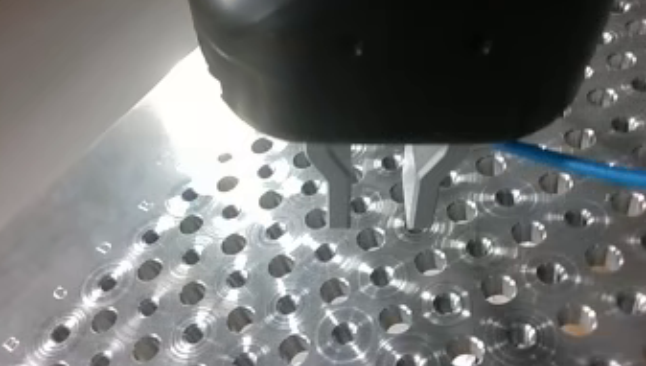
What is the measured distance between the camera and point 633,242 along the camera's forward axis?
15.3 cm

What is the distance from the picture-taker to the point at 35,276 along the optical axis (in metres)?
0.20

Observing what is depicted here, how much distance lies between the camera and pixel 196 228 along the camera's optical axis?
197mm

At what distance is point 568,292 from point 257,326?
84 millimetres

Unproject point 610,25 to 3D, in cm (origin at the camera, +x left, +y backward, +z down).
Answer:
(-10.4, -21.2, -5.7)

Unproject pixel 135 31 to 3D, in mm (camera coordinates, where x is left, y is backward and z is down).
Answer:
(97, -305, -78)

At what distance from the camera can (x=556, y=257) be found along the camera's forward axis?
0.512 feet

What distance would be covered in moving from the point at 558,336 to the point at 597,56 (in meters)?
0.11

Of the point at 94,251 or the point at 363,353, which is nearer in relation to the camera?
the point at 363,353

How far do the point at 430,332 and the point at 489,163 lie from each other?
0.06m

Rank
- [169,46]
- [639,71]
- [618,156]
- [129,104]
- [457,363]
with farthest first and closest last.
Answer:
[169,46]
[129,104]
[639,71]
[618,156]
[457,363]

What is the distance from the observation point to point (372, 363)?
0.490 feet

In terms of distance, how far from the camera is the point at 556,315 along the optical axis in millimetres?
146

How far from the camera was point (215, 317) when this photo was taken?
0.561ft

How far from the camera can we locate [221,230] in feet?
0.64

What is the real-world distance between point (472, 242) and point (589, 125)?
2.25 inches

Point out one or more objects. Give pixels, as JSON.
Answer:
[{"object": "cable", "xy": [614, 177]}]

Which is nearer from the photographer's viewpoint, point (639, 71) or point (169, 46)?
point (639, 71)
